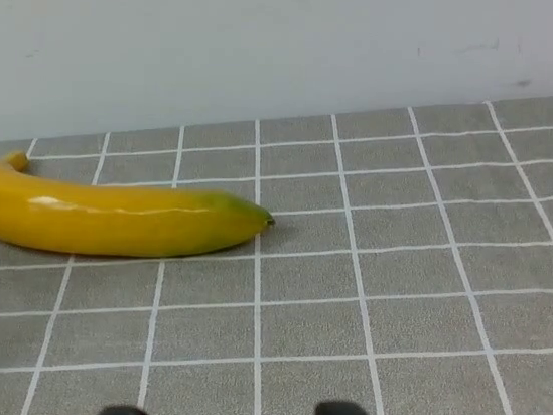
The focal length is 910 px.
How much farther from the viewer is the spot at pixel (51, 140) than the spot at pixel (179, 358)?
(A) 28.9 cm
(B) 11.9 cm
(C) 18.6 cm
C
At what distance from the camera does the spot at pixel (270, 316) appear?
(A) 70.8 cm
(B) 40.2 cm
B
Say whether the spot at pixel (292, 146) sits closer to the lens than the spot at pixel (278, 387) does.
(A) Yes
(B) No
B
